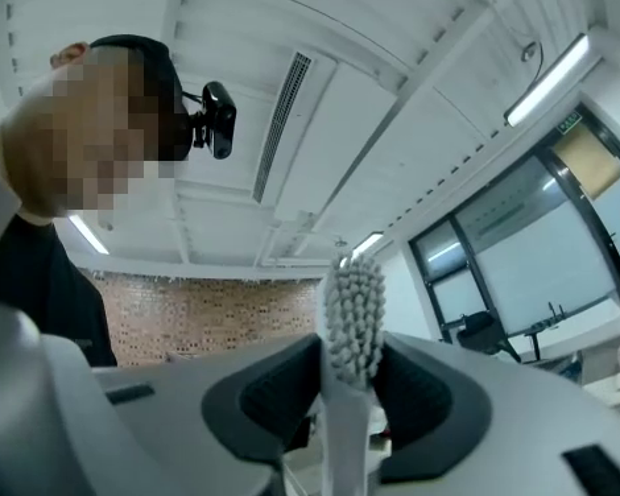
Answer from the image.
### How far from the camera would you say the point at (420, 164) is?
Roughly 2.23 metres.

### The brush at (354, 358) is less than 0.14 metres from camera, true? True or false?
true

